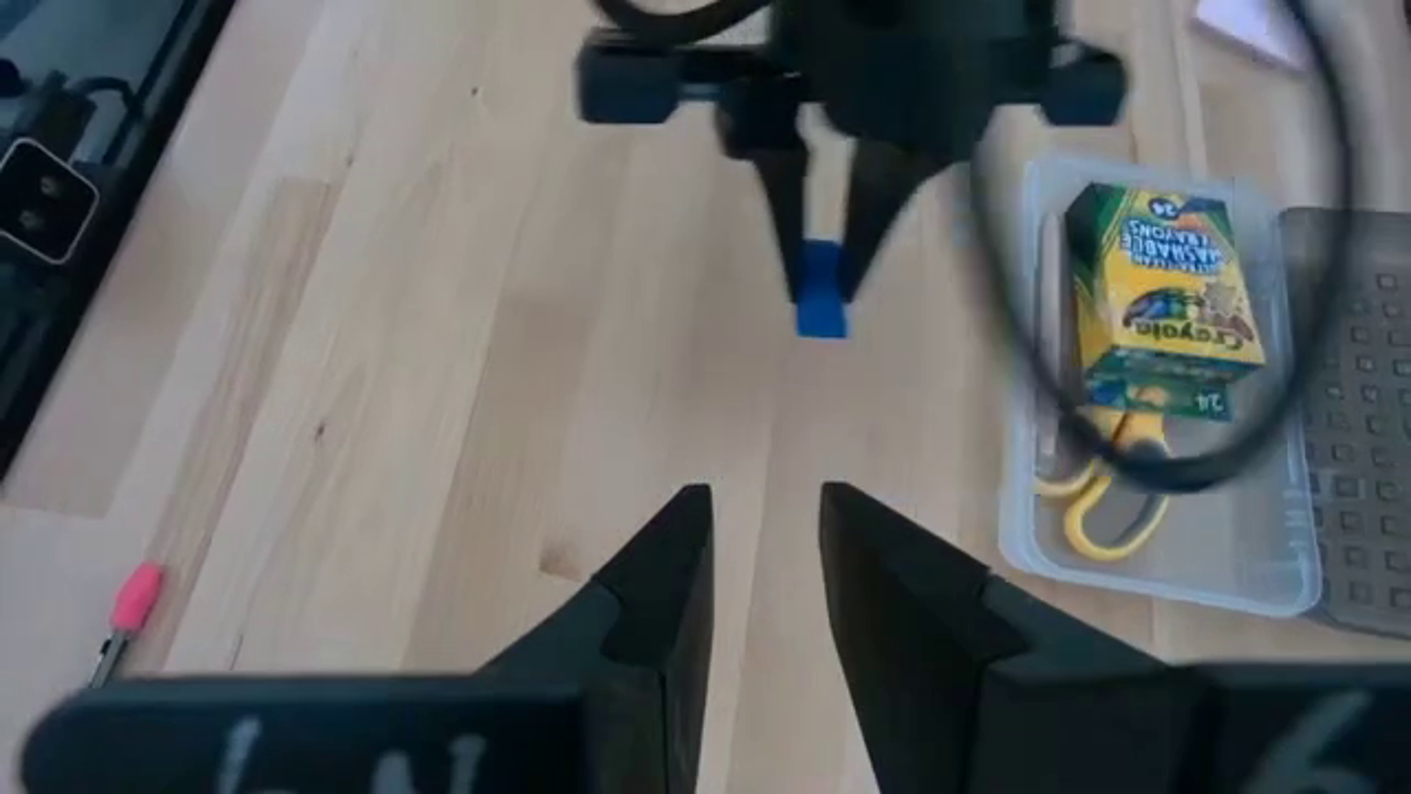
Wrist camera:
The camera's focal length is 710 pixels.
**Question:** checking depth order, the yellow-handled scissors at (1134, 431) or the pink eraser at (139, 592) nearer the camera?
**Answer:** the pink eraser

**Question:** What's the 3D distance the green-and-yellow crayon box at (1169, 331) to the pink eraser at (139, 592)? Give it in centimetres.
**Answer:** 47.4 cm

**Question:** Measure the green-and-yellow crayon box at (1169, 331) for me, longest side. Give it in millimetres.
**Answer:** 117 mm

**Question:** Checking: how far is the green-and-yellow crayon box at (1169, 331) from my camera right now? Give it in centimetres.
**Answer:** 33.3 cm

